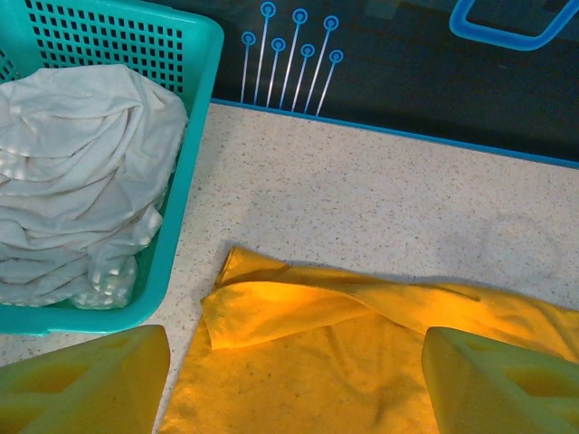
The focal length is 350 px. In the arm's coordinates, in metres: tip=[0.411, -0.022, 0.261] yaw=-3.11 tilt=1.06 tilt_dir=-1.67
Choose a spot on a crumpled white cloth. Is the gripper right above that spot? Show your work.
Crumpled white cloth: pixel (77, 172)
Where the gripper would land: (230, 410)
Gap right in the picture ≈ -0.175 m
Gap up in the picture ≈ 0.200 m
Picture right, in the arm's axes = (cos(yaw), sin(yaw)) = (cos(-3.11), sin(-3.11)) = (-1.000, -0.032)
Picture up, in the arm's axes = (-sin(yaw), cos(yaw)) = (0.032, -1.000)
Move = gap right · picture right + gap up · picture up = -0.175 · (-1.000, -0.032) + 0.200 · (0.032, -1.000) = (0.181, -0.194) m
Goal = tip + move = (0.411, -0.022) + (0.181, -0.194) = (0.592, -0.216) m
Distance to move = √(0.181² + (-0.194)²) = 0.265 m
Lined up (within 0.02 m)? 0.265 ≥ 0.02, so no
